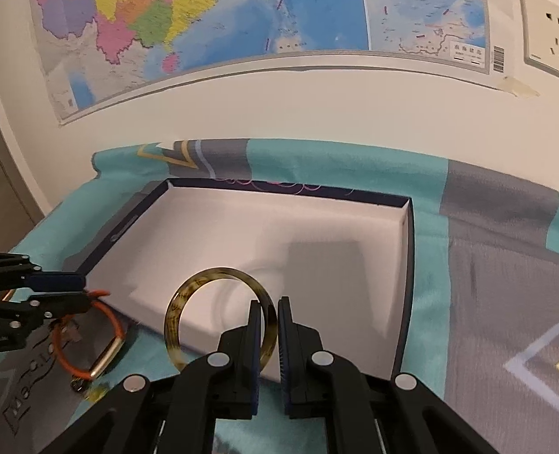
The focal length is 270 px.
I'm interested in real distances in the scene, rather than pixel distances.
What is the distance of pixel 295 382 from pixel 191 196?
0.996ft

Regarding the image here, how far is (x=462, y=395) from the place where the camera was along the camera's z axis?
4.72 inches

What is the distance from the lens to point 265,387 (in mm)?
153

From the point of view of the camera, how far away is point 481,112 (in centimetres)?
21.2

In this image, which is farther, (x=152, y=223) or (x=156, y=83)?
(x=156, y=83)

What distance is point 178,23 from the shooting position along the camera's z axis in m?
0.274

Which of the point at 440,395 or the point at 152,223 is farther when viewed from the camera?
the point at 152,223

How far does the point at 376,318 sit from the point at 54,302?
0.795ft

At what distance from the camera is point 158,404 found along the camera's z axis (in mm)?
56

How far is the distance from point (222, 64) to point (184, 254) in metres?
0.248

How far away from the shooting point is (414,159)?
0.272 meters

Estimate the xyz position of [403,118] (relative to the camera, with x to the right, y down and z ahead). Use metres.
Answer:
(0.139, -0.122, 0.262)

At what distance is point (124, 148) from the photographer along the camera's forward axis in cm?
46.8

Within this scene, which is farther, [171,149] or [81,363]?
[171,149]

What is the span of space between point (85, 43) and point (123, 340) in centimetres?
55.1

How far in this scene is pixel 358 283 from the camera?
20.6 cm

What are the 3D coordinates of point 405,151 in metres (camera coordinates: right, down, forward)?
(0.147, -0.089, 0.280)
